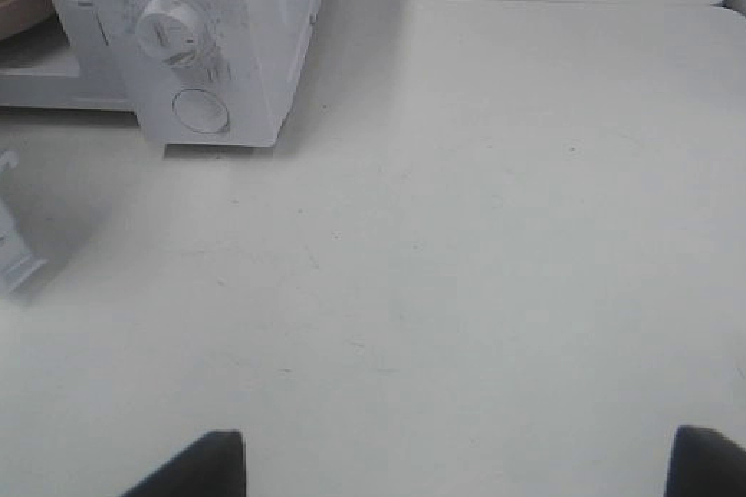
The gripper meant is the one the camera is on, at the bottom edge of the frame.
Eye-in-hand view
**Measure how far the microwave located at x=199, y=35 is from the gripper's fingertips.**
15.7 inches

